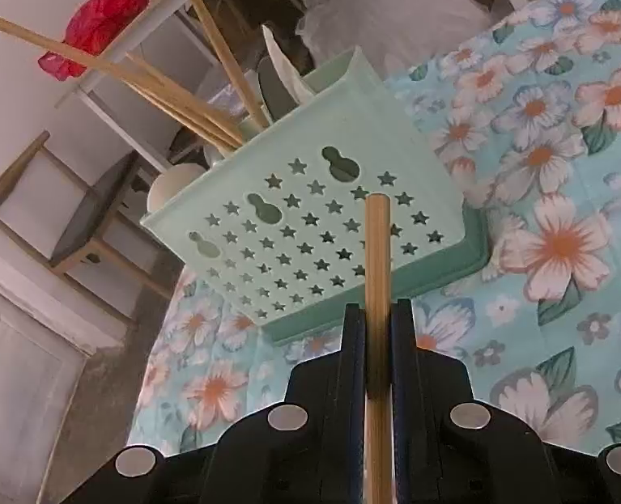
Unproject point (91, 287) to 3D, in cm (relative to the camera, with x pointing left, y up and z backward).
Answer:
(79.3, -14.2, -167.9)

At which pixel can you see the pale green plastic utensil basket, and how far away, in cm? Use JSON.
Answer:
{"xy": [324, 226], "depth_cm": 29.1}

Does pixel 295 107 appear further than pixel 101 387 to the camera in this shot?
No

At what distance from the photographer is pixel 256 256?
321 mm

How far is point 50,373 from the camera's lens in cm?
174.1

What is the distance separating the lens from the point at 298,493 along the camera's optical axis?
0.227ft

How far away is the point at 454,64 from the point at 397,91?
0.216ft

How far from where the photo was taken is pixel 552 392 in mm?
211

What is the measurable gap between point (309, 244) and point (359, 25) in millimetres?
1202

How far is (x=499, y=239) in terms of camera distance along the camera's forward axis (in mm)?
283

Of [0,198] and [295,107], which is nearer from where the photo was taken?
[295,107]

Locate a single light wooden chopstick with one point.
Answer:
(376, 250)

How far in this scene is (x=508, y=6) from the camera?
116.4 cm

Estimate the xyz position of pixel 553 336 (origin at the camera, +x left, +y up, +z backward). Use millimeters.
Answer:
(-120, -45, -226)

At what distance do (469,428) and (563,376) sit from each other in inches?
6.71

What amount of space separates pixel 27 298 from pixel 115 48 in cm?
103.6

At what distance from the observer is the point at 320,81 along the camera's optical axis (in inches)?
10.87

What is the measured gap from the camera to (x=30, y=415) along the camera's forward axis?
1.625m

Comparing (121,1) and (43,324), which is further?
(43,324)
